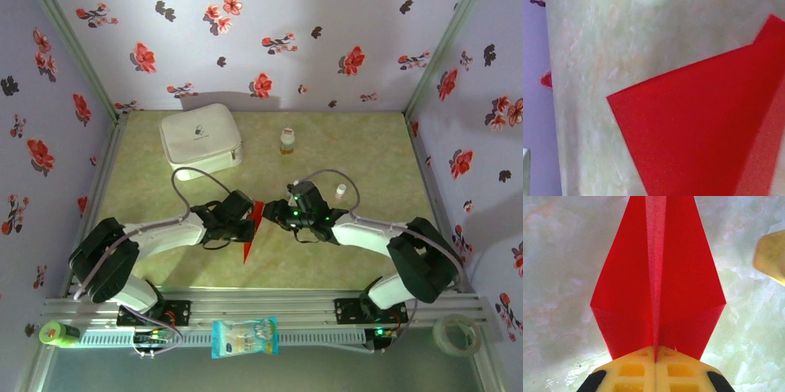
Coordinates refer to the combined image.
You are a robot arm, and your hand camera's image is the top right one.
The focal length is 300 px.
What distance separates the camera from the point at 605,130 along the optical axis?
0.385 m

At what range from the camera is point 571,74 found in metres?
0.495

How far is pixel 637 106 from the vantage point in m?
0.114

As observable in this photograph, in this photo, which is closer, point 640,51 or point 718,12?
point 718,12

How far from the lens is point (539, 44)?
67.8 centimetres

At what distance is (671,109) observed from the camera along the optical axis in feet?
0.374

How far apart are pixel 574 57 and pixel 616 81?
155 millimetres

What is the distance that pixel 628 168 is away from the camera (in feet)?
1.098

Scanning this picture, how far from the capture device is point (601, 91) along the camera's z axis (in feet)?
1.275

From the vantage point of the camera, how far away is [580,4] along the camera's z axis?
1.438ft

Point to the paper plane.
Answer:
(690, 154)

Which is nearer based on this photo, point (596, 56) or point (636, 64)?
point (636, 64)

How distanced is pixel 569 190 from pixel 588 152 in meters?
0.150

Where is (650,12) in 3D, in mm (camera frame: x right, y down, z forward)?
(-3, -76, 274)

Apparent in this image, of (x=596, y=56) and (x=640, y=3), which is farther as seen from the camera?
(x=596, y=56)

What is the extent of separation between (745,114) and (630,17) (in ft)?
0.719

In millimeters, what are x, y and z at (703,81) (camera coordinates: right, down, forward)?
(19, -6, 113)

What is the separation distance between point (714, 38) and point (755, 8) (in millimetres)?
39
